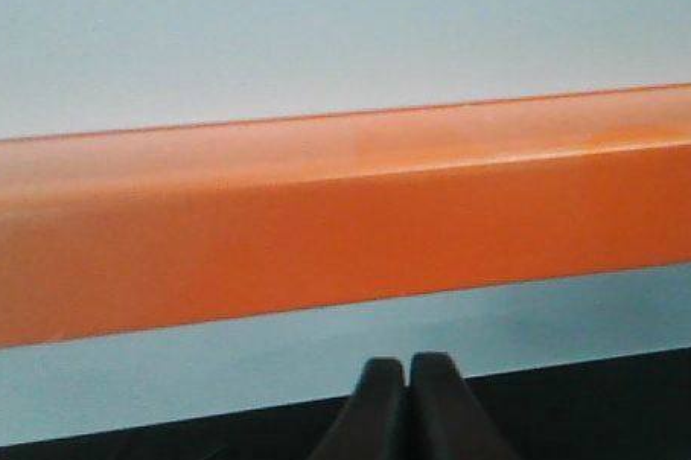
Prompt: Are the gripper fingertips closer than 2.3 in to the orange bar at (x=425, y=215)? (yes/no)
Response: yes

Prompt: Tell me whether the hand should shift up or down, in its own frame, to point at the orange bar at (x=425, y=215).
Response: up

